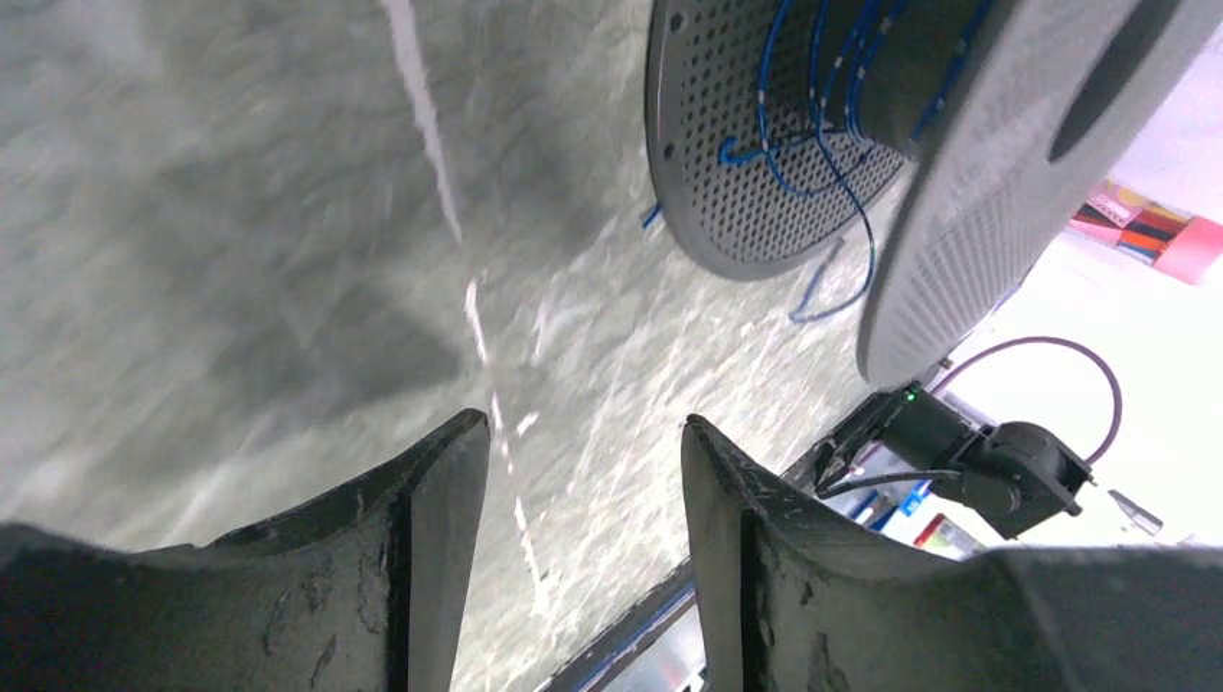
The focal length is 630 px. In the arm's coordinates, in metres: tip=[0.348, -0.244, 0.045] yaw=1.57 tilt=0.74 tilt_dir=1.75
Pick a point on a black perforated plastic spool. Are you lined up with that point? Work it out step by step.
Black perforated plastic spool: pixel (749, 229)
Going straight down, the gripper lands at: (509, 353)
Error right in the picture: about 0.094 m
Error up in the picture: about 0.001 m
Picture right, in the arm's axes = (cos(yaw), sin(yaw)) = (cos(1.57), sin(1.57)) = (0.001, 1.000)
Picture up, in the arm's axes = (-sin(yaw), cos(yaw)) = (-1.000, 0.001)
Move = error right * picture right + error up * picture up = 0.094 * (0.001, 1.000) + 0.001 * (-1.000, 0.001) = (-0.001, 0.094) m
Target = tip + move = (0.348, -0.244) + (-0.001, 0.094) = (0.347, -0.150) m
Length of the move = sqrt((-0.001)^2 + 0.094^2) = 0.094 m
Lined up (within 0.02 m)? 0.094 >= 0.02, so no
